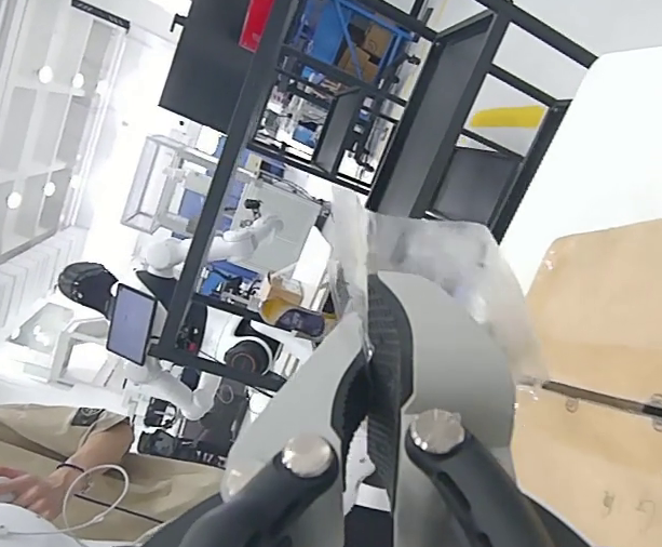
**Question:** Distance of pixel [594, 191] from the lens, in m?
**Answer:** Around 0.625 meters.

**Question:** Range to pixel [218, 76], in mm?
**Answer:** Around 3301 millimeters.

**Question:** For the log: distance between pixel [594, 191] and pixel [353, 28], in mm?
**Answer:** Around 3547 millimeters.

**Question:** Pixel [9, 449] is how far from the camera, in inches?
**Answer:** Around 36.0 inches.

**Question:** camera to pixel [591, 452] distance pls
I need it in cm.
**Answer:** Around 28.6 centimeters.

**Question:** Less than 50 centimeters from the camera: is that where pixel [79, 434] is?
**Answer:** Nope.

